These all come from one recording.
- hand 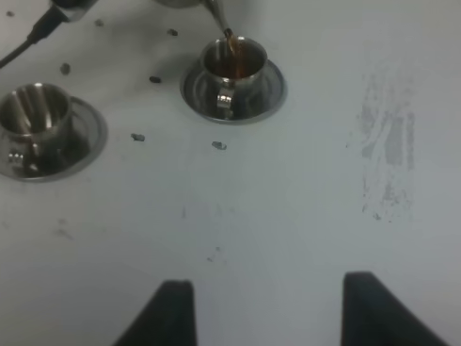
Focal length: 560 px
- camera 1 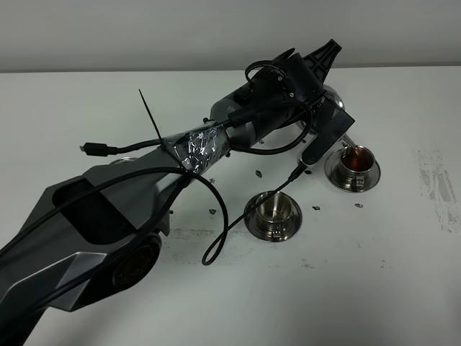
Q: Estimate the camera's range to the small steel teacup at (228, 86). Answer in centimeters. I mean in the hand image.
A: 47.6 centimetres
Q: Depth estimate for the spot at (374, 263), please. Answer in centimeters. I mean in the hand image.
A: 40.9 centimetres
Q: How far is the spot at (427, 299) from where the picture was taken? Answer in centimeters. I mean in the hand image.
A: 39.1 centimetres
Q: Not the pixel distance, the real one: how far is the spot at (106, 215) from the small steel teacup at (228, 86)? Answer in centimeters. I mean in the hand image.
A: 14.6 centimetres
